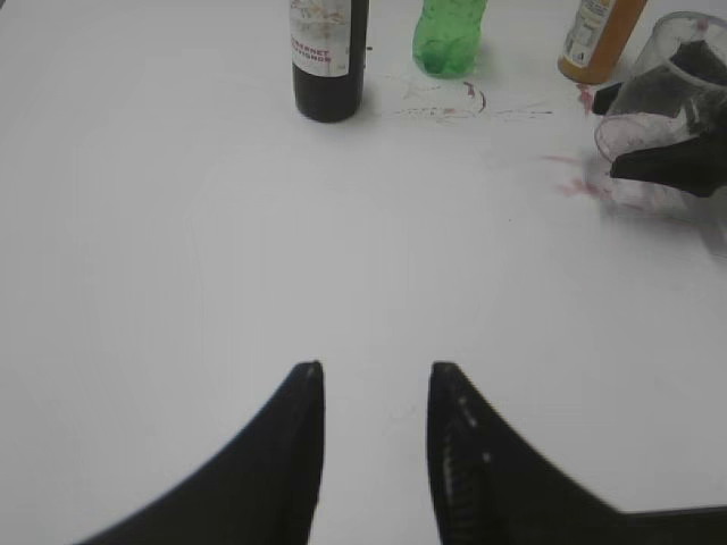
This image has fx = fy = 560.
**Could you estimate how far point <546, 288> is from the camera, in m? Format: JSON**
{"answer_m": 0.403}

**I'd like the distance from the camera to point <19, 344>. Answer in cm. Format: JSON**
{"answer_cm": 35.0}

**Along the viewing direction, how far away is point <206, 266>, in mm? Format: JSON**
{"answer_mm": 396}

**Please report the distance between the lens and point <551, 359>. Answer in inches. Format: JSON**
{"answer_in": 14.4}

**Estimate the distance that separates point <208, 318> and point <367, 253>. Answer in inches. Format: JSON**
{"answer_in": 4.8}

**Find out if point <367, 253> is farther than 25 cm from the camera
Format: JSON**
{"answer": true}

